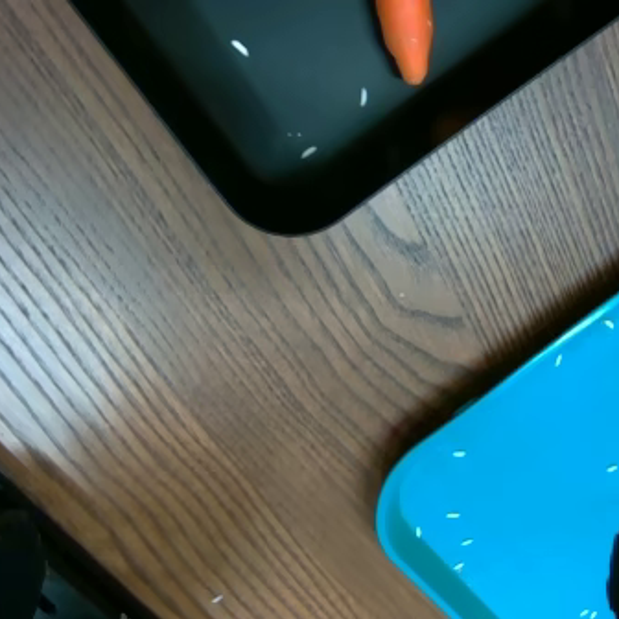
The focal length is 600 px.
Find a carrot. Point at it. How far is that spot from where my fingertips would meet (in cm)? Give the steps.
Where the fingertips would meet: at (322, 545), depth ≈ 9.5 cm
Carrot: at (408, 34), depth ≈ 19.1 cm
Ahead = object depth - fingertip depth = 19.1 - 9.5 = 9.6 cm
Right of the fingertips ≈ 2.7 cm
Down from the fingertips ≈ -13.0 cm
Straight-line distance = √(ahead² + right² + down²) = √(9.6² + 2.7² + (-13.0)²) = 16.4 cm
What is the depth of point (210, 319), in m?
0.24
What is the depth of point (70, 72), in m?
0.20
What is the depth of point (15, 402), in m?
0.24
